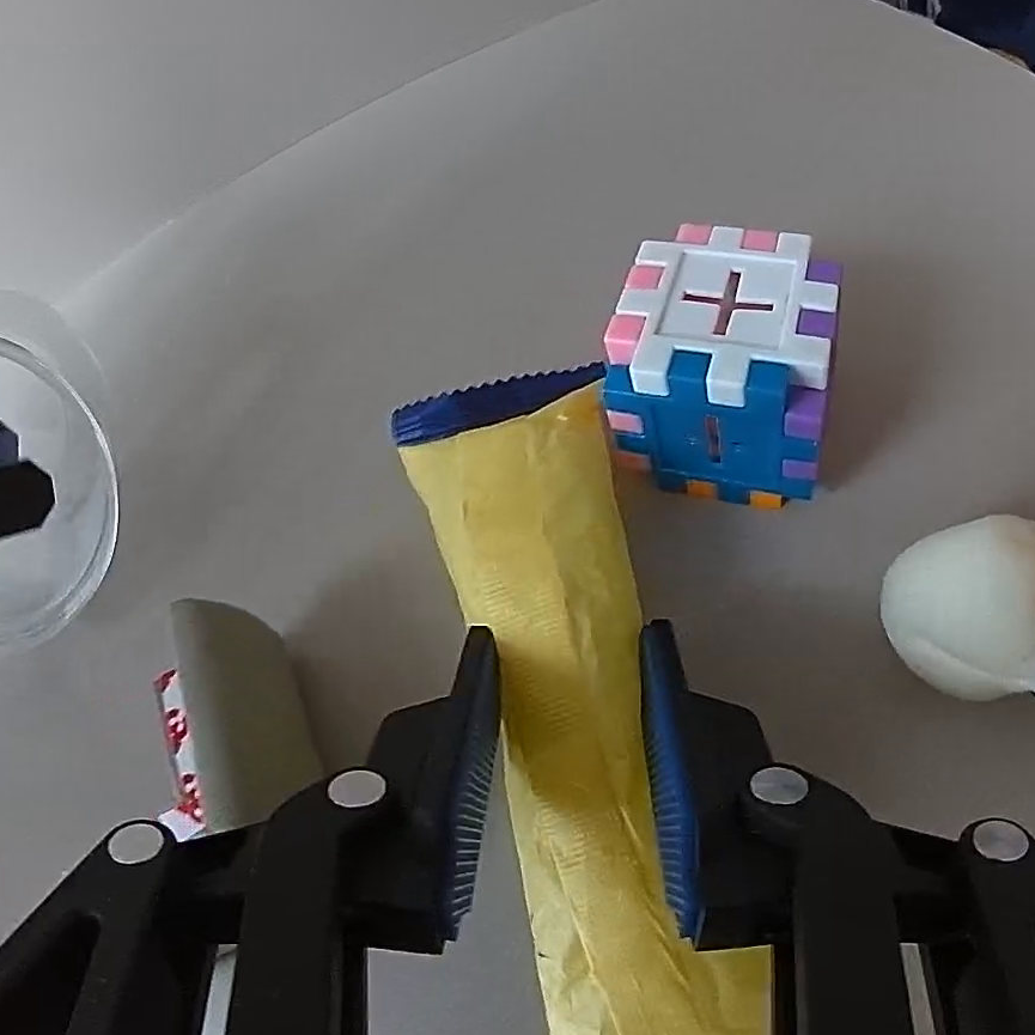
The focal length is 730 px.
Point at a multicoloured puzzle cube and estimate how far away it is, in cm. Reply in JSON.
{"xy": [719, 339], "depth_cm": 12.1}
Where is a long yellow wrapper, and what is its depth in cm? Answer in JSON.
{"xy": [652, 1020], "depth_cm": 8.2}
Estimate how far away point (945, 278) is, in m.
0.167
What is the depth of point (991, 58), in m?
0.221
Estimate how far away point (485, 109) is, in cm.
25.9
